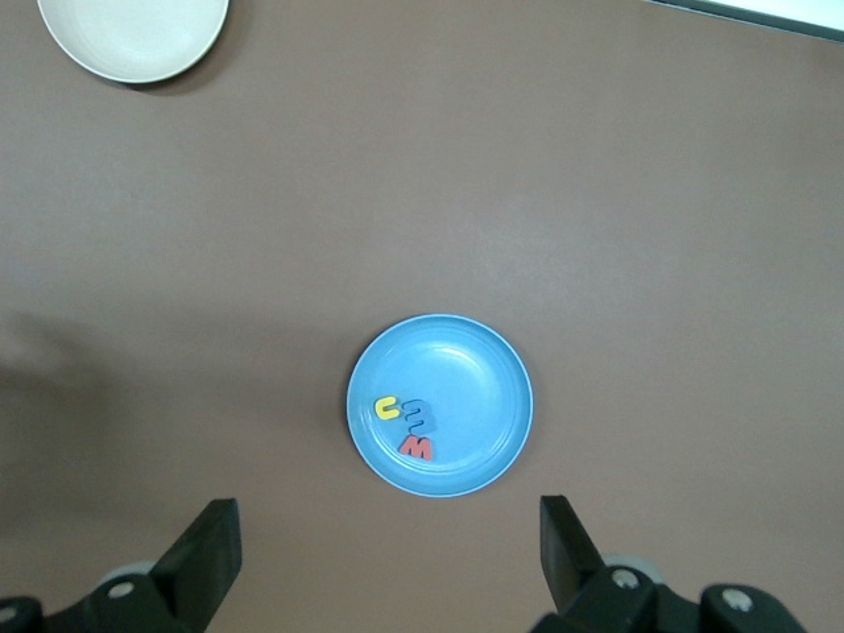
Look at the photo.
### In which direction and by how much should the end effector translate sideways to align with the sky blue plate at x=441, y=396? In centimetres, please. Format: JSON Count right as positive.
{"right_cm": 3.2}

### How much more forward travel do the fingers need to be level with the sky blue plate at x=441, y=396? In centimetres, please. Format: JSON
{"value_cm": 38.9}

